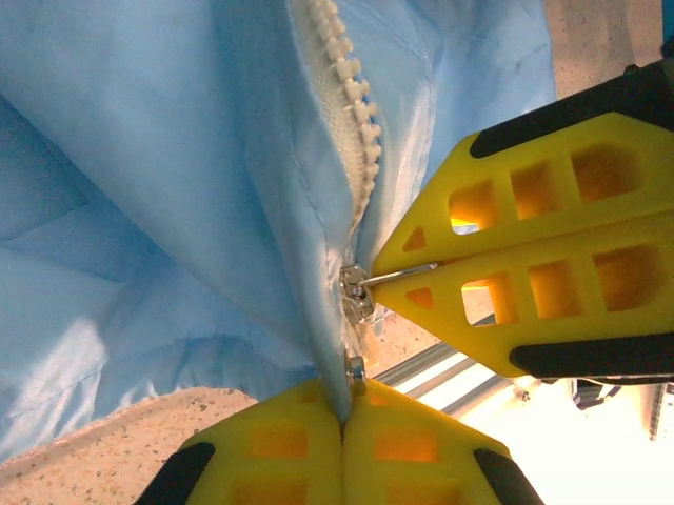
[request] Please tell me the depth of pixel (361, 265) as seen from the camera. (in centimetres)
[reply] Pixel (361, 265) sits about 10.5cm away.
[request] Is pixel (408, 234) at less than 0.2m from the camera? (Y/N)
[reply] Y.
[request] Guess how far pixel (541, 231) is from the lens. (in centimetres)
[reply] Maybe 7.5cm.
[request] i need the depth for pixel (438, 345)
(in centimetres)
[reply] That's 32.8cm.
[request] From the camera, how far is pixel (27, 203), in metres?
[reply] Depth: 0.169m.
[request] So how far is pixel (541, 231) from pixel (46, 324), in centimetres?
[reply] Just about 18.7cm.
